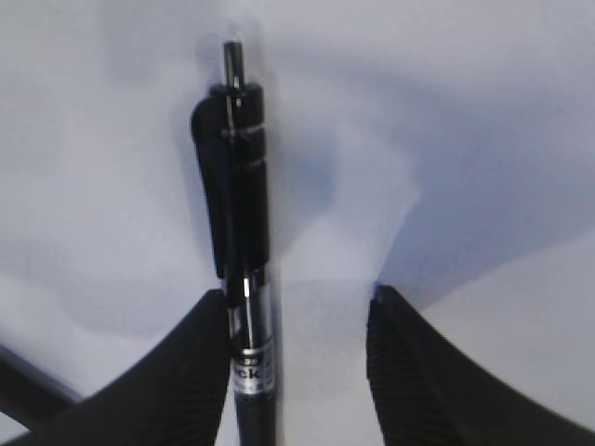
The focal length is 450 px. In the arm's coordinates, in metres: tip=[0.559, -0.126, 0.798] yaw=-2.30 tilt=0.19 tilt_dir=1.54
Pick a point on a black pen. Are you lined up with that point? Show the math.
Black pen: at (228, 120)
Spot straight below the gripper: (296, 294)
Offset right in the picture ≈ -0.015 m
Offset up in the picture ≈ 0.050 m
Picture right, in the arm's axes = (cos(yaw), sin(yaw)) = (cos(-2.30), sin(-2.30)) = (-0.666, -0.746)
Picture up, in the arm's axes = (-sin(yaw), cos(yaw)) = (0.746, -0.666)
Move = offset right * picture right + offset up * picture up = -0.015 * (-0.666, -0.746) + 0.050 * (0.746, -0.666) = (0.047, -0.022) m
New position = tip + move = (0.559, -0.126) + (0.047, -0.022) = (0.606, -0.148) m
Length of the move = sqrt(0.047^2 + (-0.022)^2) = 0.052 m
Lined up (within 0.02 m)? 0.052 >= 0.02, so no
